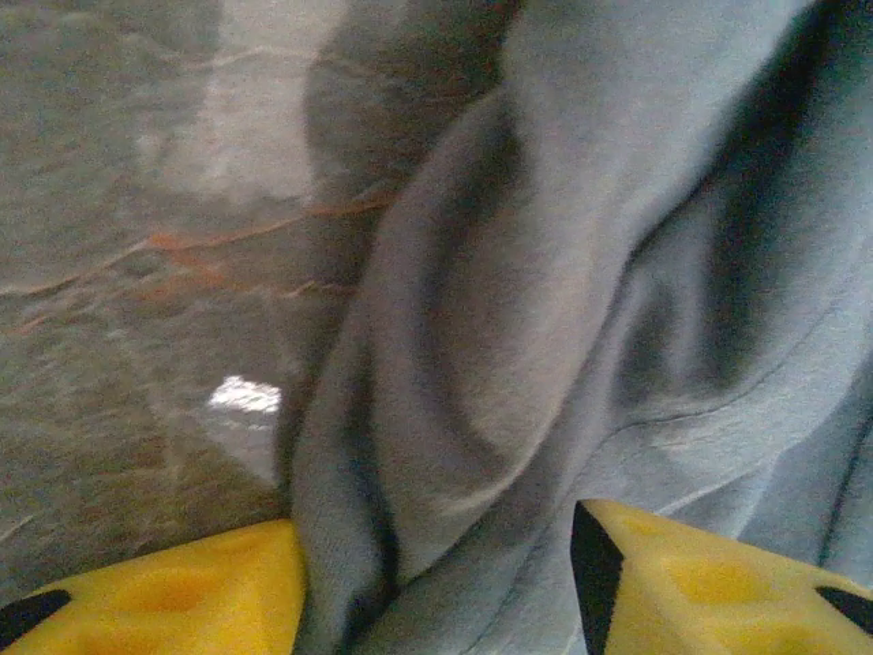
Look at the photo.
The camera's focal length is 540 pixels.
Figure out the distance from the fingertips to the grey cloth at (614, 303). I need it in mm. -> roughly 50 millimeters
